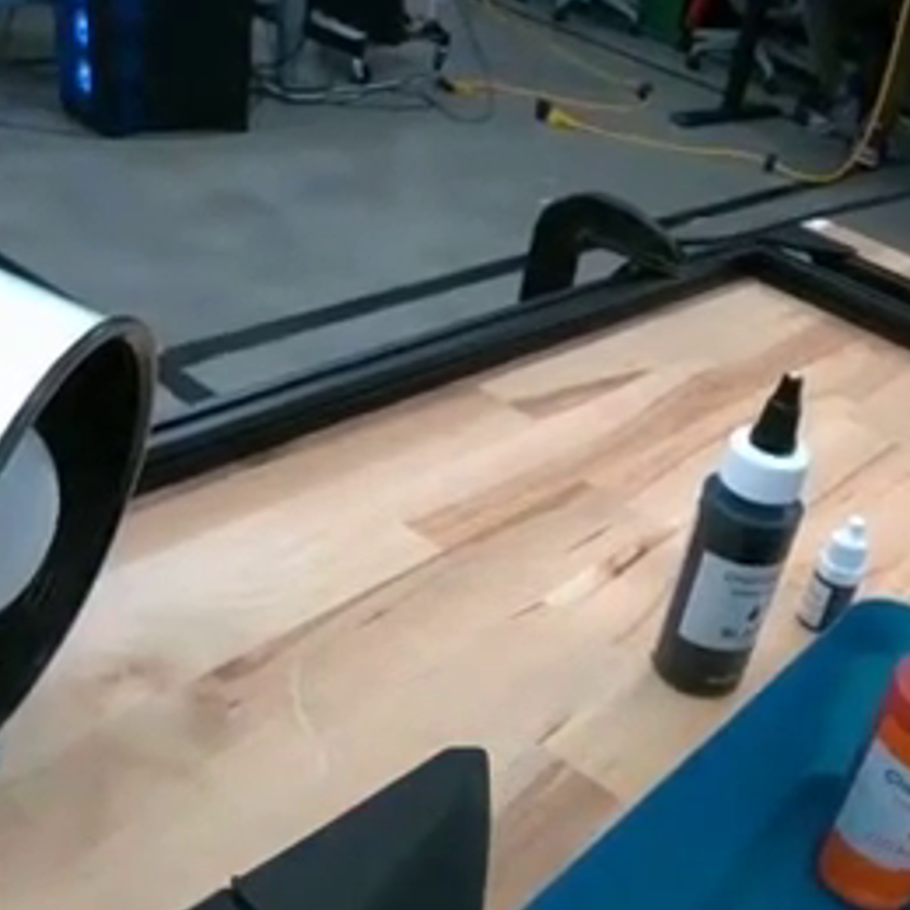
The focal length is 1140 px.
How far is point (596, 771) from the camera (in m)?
0.368
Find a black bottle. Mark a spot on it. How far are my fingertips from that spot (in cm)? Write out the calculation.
Where the fingertips would meet: at (732, 804), depth ≈ 11.0 cm
Black bottle: at (747, 505), depth ≈ 36.6 cm
Forward = object depth − fingertip depth = 36.6 − 11.0 = 25.6 cm
Right of the fingertips ≈ 2.9 cm
Down from the fingertips ≈ -5.1 cm
Distance = √(forward² + right² + down²) = √(25.6² + 2.9² + (-5.1)²) = 26.3 cm
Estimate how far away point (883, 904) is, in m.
0.339
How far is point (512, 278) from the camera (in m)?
2.972
